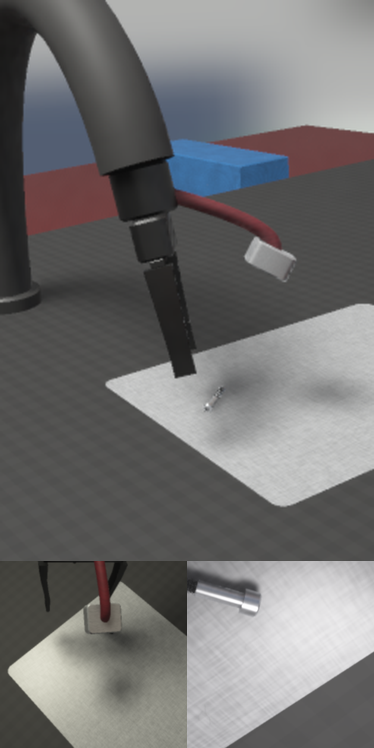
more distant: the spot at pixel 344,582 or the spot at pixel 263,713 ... the spot at pixel 263,713
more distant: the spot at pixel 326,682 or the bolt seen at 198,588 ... the spot at pixel 326,682
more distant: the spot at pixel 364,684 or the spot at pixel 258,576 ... the spot at pixel 364,684
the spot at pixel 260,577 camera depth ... 14.5 cm
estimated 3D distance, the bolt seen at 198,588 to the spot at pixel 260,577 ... 2.2 cm
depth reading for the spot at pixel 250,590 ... 14.3 cm
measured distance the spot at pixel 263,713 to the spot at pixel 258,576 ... 6.3 cm
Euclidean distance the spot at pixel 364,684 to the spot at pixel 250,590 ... 6.7 cm
